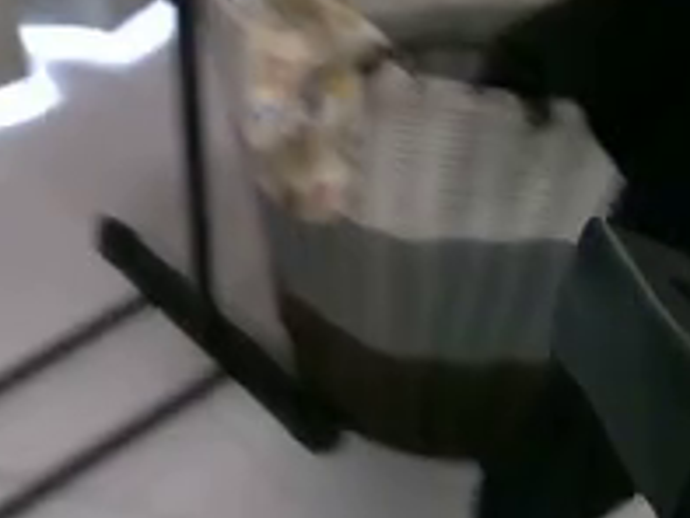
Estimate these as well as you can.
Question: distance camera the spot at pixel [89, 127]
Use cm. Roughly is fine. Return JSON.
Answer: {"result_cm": 151}

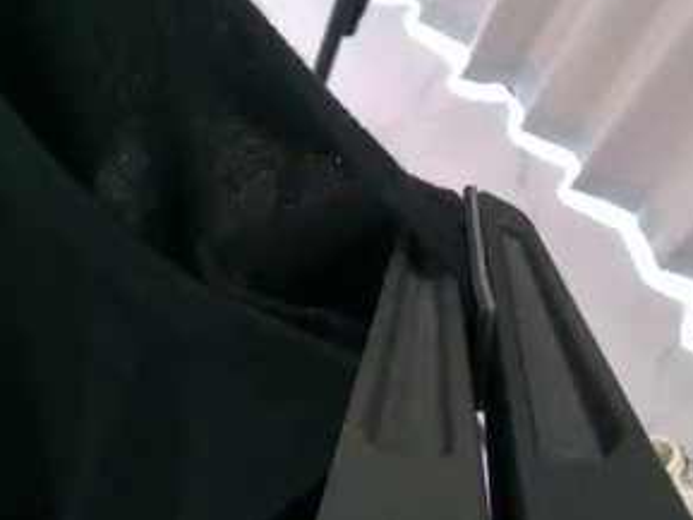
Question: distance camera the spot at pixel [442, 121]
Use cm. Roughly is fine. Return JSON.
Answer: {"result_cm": 165}

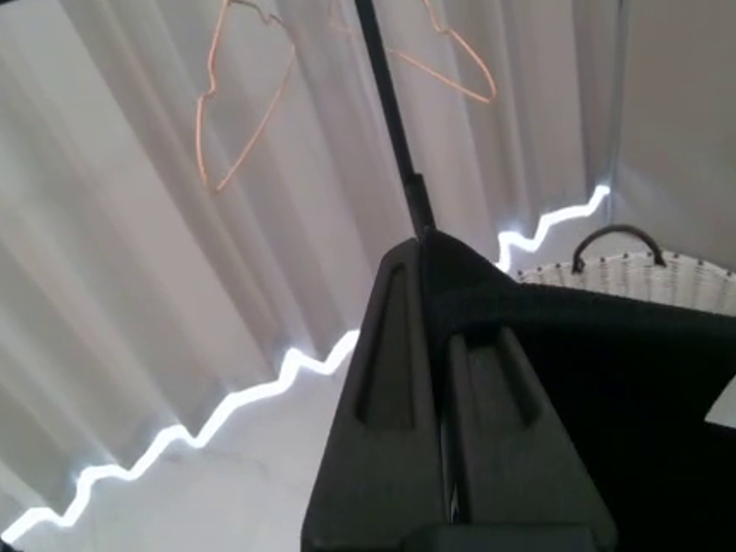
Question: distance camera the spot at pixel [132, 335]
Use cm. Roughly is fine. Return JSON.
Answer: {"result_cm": 123}

